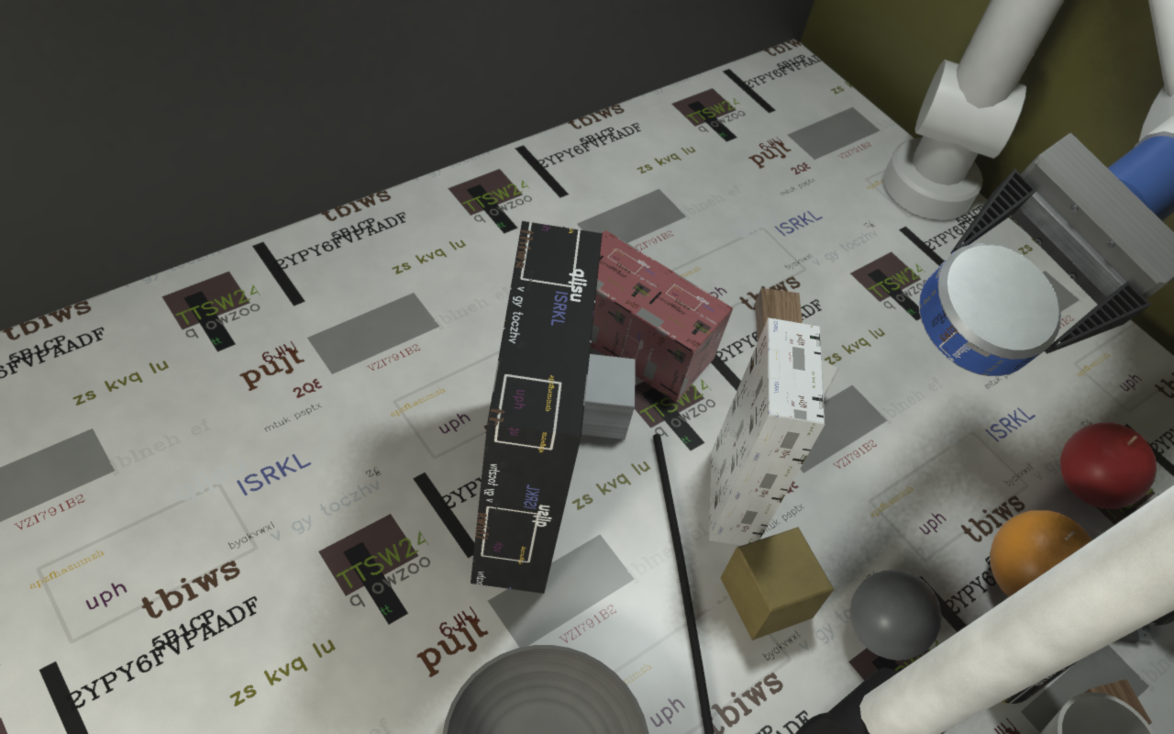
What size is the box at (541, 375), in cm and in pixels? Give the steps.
Real size ≈ 27.4 cm
Opposite edges: (511, 588), (563, 227)
Size in the image = √((563 − 511)² + (588 − 227)²) = 365 px
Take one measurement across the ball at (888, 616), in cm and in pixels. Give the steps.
Real size ≈ 6.4 cm
Opposite edges: (854, 628), (938, 600)
Size in the image = √((938 − 854)² + (628 − 600)²) = 89 px
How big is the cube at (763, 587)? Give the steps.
Real size ≈ 7.3 cm
Opposite edges: (733, 603), (817, 561)
Size in the image = √((817 − 733)² + (603 − 561)²) = 94 px
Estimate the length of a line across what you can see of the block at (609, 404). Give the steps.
Real size ≈ 6.9 cm
Opposite edges: (606, 437), (614, 357)
Size in the image = √((614 − 606)² + (437 − 357)²) = 80 px
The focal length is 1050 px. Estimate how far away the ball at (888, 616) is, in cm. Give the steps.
Distance from the camera = focal length × real size ÷ size in the image = 1050 × 6.4 ÷ 89 = 75.5 cm
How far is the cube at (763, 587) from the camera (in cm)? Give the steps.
Distance from the camera = focal length × real size ÷ size in the image = 1050 × 7.3 ÷ 94 = 81.5 cm
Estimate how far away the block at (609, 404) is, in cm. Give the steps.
Distance from the camera = focal length × real size ÷ size in the image = 1050 × 6.9 ÷ 80 = 90.6 cm
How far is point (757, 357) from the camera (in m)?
0.78
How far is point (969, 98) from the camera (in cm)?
102.5
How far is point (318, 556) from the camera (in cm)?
79.7
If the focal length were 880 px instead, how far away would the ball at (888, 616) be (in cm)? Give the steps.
Distance from the camera = focal length × real size ÷ size in the image = 880 × 6.4 ÷ 89 = 63.3 cm
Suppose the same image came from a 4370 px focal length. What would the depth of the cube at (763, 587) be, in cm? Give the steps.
Distance from the camera = focal length × real size ÷ size in the image = 4370 × 7.3 ÷ 94 = 339.4 cm
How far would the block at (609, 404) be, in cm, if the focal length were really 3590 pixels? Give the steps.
Distance from the camera = focal length × real size ÷ size in the image = 3590 × 6.9 ÷ 80 = 309.6 cm
